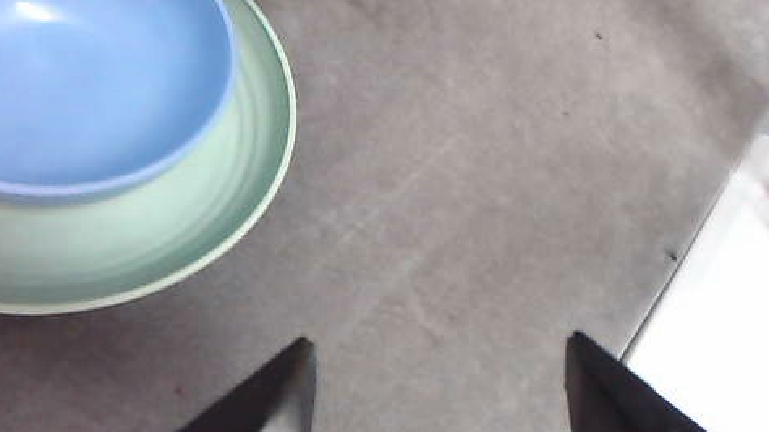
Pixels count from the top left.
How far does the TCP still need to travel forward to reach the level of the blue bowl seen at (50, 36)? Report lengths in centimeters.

Looks like 20.8 cm.

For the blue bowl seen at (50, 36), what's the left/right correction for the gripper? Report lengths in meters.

Roughly 0.166 m to the left.

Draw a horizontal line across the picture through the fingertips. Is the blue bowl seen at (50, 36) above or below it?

The blue bowl seen at (50, 36) appears above the fingertips in the picture.

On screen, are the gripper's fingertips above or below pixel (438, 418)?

The gripper's fingertips appear above pixel (438, 418) in the camera image.

